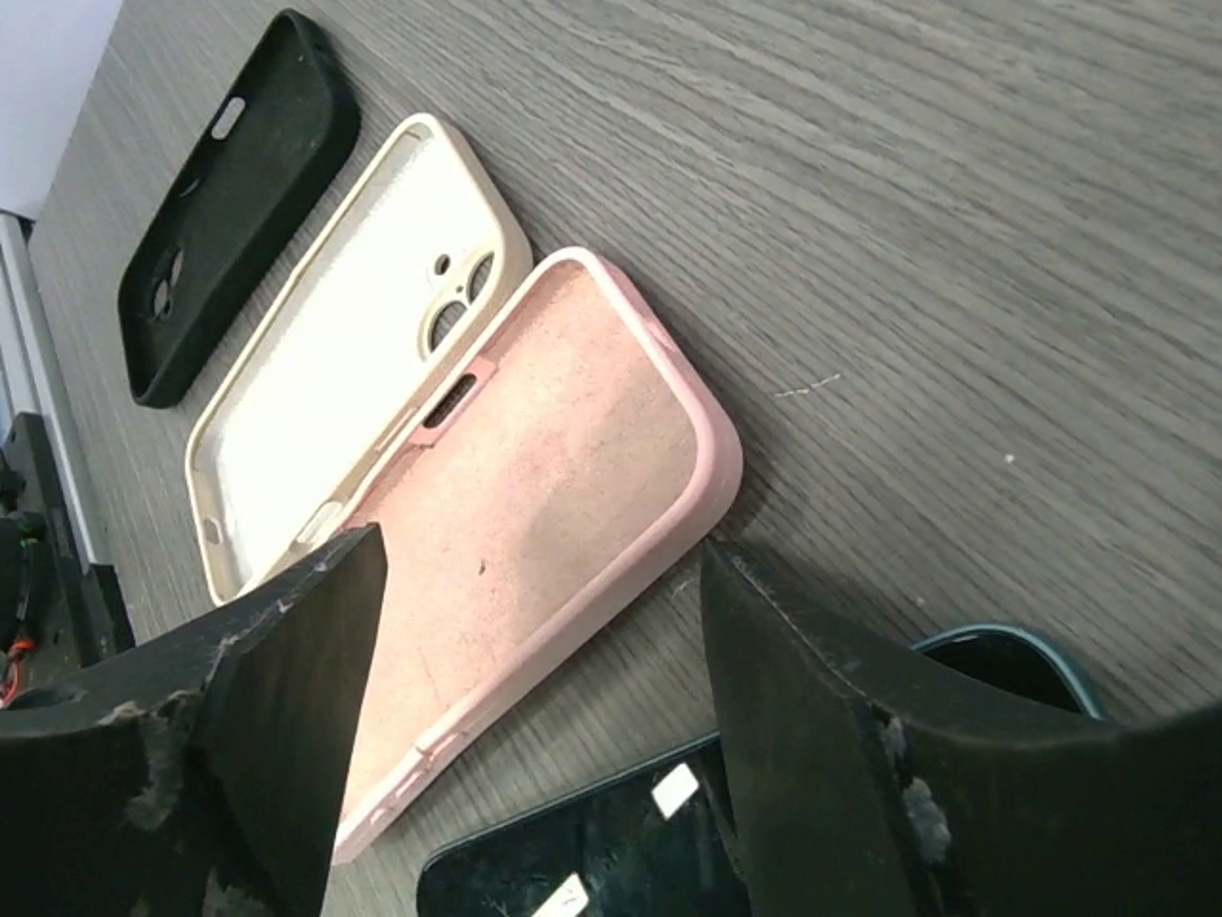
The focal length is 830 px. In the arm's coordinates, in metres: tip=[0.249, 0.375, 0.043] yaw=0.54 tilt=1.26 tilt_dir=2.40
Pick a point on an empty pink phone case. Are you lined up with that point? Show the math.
Empty pink phone case: pixel (526, 499)
Spot straight below the gripper: (621, 569)
Offset right in the picture: about -0.026 m
Offset up in the picture: about 0.018 m
Picture right, in the arm's axes = (cos(yaw), sin(yaw)) = (cos(0.54), sin(0.54)) = (0.858, 0.514)
Picture up, in the arm's axes = (-sin(yaw), cos(yaw)) = (-0.514, 0.858)
Move = offset right * picture right + offset up * picture up = -0.026 * (0.858, 0.514) + 0.018 * (-0.514, 0.858) = (-0.032, 0.002) m
New position = tip + move = (0.249, 0.375) + (-0.032, 0.002) = (0.217, 0.377) m
Distance to move = sqrt((-0.032)^2 + 0.002^2) = 0.032 m
Lined up (within 0.02 m)? 0.032 >= 0.02, so no
